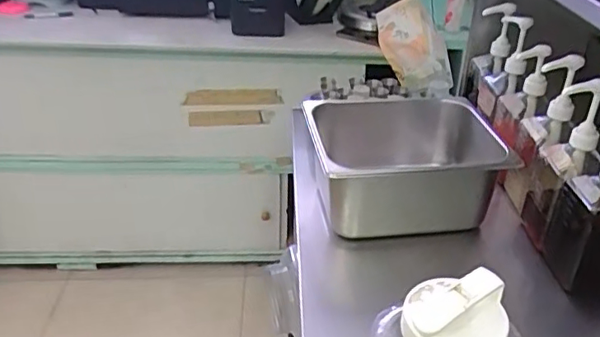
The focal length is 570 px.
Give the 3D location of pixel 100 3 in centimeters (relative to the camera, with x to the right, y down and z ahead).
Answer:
(-60.8, -50.3, 184.3)

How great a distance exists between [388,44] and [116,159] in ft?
2.98

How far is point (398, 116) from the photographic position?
1.11 metres

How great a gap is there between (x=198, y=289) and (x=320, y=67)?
0.90 metres

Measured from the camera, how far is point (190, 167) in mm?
1880

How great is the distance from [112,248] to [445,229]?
4.703 ft

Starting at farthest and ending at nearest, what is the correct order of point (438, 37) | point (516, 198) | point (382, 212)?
point (438, 37), point (516, 198), point (382, 212)

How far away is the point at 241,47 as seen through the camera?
164.3cm

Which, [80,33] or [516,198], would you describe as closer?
[516,198]

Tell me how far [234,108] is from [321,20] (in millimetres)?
392

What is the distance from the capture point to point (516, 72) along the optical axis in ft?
3.63

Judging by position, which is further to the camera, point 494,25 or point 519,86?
point 494,25

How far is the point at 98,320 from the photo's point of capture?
74.35 inches

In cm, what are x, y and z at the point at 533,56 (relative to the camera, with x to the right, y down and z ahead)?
(42.7, -20.5, 102.5)

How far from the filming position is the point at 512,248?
0.99m

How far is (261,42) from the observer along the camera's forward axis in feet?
5.50

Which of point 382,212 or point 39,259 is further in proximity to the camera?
point 39,259

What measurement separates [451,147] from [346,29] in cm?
74.8

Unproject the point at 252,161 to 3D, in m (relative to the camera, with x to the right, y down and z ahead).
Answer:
(-0.152, -0.021, 1.890)

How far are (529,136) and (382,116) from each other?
0.914 feet

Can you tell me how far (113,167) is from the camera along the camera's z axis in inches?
72.67

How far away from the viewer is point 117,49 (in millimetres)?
1639

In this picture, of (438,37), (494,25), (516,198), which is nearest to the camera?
(516,198)
